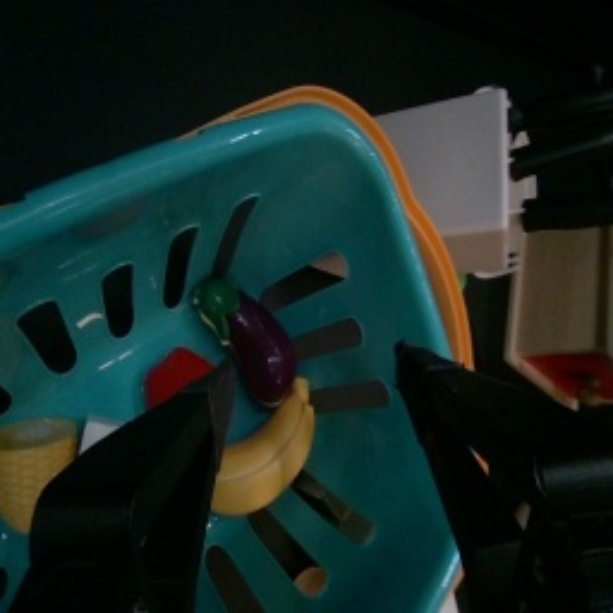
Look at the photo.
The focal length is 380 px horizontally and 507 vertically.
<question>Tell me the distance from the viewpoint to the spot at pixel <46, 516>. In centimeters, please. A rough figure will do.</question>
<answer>7</answer>
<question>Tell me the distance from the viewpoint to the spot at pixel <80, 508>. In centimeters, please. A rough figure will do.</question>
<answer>7</answer>
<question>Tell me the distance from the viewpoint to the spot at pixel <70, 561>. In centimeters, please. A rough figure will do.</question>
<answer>7</answer>
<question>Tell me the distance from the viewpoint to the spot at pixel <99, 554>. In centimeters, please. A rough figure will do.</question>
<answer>7</answer>
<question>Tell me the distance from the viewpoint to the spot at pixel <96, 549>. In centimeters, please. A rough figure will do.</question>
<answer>7</answer>
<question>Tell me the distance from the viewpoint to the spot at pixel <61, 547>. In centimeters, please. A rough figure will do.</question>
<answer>7</answer>
